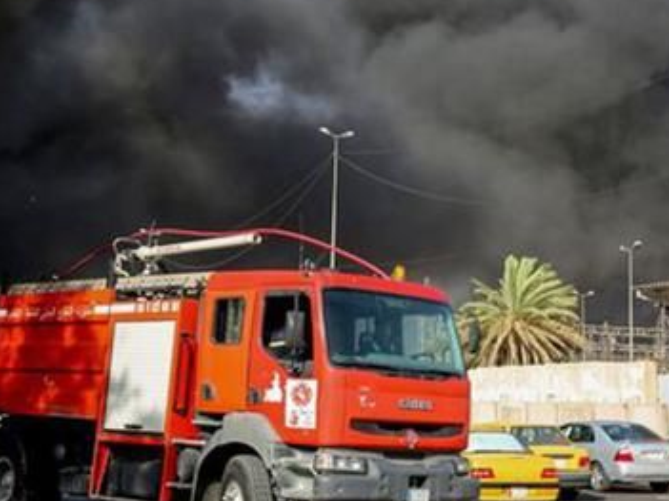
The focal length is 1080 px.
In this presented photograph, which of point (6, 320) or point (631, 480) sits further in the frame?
point (631, 480)

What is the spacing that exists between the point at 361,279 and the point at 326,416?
158 cm

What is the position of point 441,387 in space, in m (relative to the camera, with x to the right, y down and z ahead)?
(1.03, 1.33, 10.76)

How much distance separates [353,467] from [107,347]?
3.69 meters

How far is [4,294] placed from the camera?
1414 cm

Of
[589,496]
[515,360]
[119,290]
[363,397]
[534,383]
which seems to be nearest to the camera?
[363,397]

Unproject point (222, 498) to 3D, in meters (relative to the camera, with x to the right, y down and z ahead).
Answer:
(-1.09, 2.40, 10.54)

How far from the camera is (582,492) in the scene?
907 inches

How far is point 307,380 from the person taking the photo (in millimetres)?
10117

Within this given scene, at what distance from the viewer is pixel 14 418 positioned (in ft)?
43.9

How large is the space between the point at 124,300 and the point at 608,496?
13947 millimetres

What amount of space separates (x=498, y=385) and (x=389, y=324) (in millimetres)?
40546

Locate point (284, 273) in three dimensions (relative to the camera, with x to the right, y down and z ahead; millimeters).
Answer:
(-496, 229, 10826)

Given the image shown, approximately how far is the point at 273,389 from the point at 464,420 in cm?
197

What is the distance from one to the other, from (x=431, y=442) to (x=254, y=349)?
1.92 m

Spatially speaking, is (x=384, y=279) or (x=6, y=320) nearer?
(x=384, y=279)

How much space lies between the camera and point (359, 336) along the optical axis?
10.5 metres

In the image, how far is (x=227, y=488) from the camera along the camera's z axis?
10483 mm

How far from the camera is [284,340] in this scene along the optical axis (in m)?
10.4

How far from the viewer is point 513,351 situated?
2298 inches

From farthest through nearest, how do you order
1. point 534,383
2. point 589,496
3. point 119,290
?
1. point 534,383
2. point 589,496
3. point 119,290

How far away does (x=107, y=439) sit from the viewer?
469 inches

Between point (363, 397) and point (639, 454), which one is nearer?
point (363, 397)
